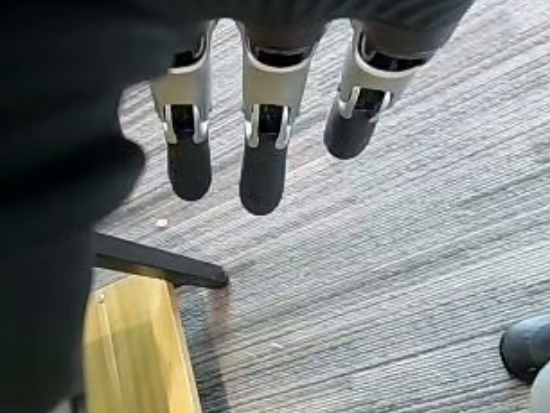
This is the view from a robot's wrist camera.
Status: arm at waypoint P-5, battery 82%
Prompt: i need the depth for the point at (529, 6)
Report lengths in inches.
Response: 22.5

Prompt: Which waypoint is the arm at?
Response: P-5

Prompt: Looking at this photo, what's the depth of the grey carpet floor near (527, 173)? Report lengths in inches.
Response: 21.4

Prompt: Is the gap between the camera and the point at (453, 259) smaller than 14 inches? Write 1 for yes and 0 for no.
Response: 0

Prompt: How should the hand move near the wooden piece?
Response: Slowly, without bumping it

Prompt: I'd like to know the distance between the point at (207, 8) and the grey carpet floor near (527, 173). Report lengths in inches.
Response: 21.3

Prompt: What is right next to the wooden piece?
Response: A black bar

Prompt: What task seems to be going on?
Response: Unclear; the fingers hold nothing visible

